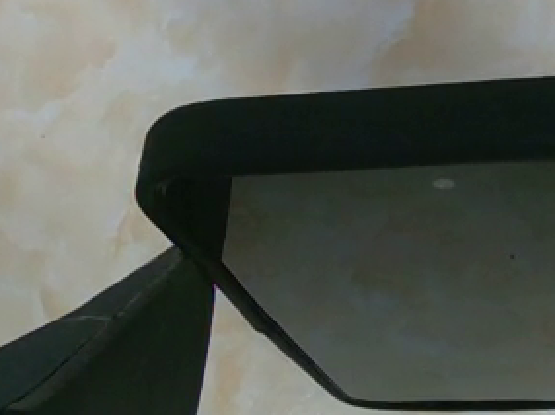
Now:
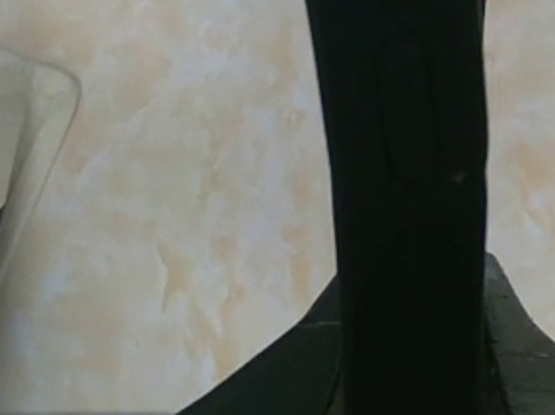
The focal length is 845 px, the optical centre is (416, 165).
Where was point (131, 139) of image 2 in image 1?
[34, 137]
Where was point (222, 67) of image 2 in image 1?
[185, 78]
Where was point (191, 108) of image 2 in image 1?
[128, 120]
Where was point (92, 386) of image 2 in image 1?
out of view
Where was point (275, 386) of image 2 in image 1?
on the gripper
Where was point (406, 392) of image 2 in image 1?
moved
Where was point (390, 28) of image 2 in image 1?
moved
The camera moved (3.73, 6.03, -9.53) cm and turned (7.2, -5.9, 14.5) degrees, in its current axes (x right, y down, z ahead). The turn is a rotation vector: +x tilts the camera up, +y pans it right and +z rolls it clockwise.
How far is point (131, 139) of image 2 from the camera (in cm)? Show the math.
In image 1: (34, 137)
Lens distortion: small
Corrected for the turn = (34, 137) rotated by (-7.2, 5.9, -14.5) degrees = (148, 325)
Disparity in y = 325 - 139 = 186 px
Pixels from centre = 325 - 165 = 160 px
Depth = (focal length * move down - pixels from centre * move ahead) / disparity = (845 * 6.03 - 160 * (-9.53)) / 186 = (5095.35 - (-1524.8)) / 186 = 6620.15 / 186 = 35.6 cm
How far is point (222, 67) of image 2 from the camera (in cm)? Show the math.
In image 1: (185, 78)
Lens distortion: small
Corrected for the turn = (185, 78) rotated by (-7.2, 5.9, -14.5) degrees = (275, 233)
Disparity in y = 233 - 67 = 166 px
Pixels from centre = 233 - 165 = 68 px
Depth = (focal length * move down - pixels from centre * move ahead) / disparity = (845 * 6.03 - 68 * (-9.53)) / 166 = (5095.35 - (-648.04)) / 166 = 5743.39 / 166 = 34.6 cm
